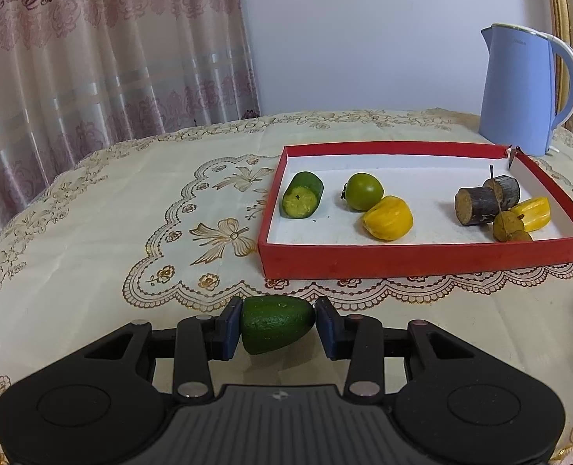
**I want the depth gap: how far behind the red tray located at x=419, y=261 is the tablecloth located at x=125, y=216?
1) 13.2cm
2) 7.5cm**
1

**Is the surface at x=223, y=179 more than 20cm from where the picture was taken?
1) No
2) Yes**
2

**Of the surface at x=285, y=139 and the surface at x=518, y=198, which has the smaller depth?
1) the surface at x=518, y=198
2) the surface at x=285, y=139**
1

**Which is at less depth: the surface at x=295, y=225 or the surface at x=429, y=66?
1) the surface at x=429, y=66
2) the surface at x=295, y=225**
2

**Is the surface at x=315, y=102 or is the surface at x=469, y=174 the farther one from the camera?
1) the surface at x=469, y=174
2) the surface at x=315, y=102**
2

